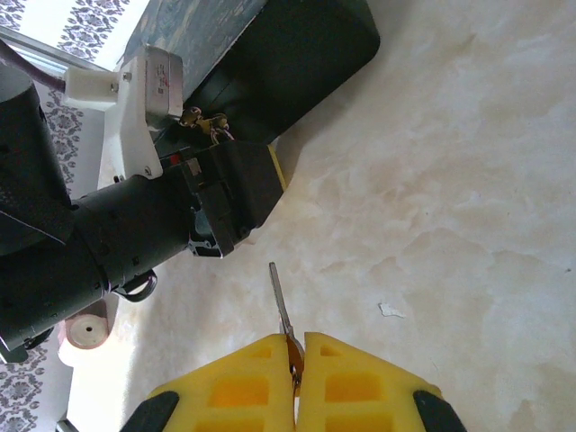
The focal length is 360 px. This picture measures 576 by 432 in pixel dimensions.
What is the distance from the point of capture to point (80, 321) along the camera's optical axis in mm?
521

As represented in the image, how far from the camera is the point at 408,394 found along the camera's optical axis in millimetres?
63

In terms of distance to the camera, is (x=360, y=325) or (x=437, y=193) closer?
(x=437, y=193)

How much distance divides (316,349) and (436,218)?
135 mm

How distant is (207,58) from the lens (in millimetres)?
231

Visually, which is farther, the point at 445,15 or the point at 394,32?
the point at 394,32

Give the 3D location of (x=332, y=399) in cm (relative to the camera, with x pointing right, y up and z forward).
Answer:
(0.9, -3.5, 7.0)

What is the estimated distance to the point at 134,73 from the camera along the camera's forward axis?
7.97 inches

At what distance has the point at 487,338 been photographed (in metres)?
0.16

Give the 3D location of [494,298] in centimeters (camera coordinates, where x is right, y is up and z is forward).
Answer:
(9.6, -3.7, 16.4)

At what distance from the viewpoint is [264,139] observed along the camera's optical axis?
0.30 meters

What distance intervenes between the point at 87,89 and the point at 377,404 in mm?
230

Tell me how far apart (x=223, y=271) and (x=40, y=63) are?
707 millimetres

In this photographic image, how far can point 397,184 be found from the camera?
21.1cm

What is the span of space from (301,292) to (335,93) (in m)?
0.15

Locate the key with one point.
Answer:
(280, 298)

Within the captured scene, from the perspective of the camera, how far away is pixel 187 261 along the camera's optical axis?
0.39 meters

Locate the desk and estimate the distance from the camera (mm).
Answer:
(468, 180), 181 mm

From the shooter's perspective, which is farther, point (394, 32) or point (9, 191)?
point (394, 32)
